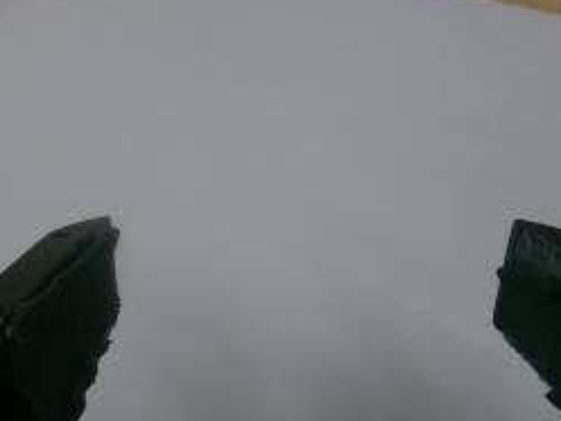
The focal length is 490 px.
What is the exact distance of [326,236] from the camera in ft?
0.717

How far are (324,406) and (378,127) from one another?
158mm

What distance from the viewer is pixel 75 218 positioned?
22.4cm

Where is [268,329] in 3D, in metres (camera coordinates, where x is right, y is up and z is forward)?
(-0.005, -0.045, 0.186)

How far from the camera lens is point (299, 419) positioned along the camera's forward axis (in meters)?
0.164

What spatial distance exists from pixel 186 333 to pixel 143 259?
1.65 inches

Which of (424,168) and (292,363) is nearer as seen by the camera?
(292,363)

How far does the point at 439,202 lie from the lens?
234mm

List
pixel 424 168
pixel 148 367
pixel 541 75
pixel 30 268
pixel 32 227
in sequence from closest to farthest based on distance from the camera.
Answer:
pixel 30 268 → pixel 148 367 → pixel 32 227 → pixel 424 168 → pixel 541 75

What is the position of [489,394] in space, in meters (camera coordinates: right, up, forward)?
(0.072, -0.064, 0.171)

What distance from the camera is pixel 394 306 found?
194 mm

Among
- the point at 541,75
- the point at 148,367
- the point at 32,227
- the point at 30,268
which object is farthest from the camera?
the point at 541,75

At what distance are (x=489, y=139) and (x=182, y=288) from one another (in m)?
0.180

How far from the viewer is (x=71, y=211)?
22.6 centimetres

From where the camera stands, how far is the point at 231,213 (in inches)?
8.92

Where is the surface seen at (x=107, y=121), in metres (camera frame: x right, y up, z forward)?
(-0.098, 0.050, 0.273)

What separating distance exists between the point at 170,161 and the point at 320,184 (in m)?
0.077

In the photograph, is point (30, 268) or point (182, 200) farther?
point (182, 200)

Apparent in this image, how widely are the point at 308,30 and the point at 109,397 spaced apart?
0.892 feet

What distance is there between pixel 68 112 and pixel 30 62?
0.069 m

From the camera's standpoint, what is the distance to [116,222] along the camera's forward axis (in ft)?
0.728

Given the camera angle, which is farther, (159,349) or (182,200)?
(182,200)

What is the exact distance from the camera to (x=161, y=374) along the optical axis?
0.568 ft
